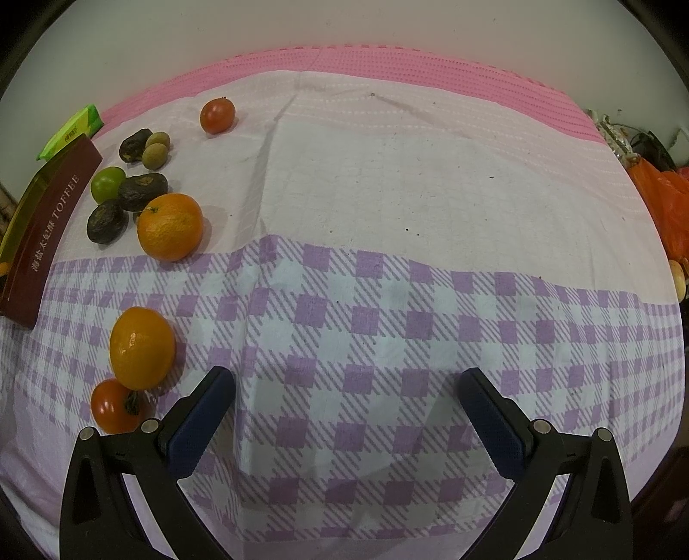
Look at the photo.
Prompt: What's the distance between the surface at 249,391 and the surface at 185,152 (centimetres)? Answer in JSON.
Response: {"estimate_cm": 20.7}

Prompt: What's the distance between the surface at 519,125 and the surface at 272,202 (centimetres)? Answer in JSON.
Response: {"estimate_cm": 28.1}

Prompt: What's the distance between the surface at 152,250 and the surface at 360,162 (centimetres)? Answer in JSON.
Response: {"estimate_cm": 13.9}

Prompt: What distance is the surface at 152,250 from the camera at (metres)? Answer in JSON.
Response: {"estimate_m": 0.115}

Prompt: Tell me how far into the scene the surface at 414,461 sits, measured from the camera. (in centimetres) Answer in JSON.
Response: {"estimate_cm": 9.8}

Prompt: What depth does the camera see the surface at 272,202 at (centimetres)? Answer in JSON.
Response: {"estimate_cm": 13.3}

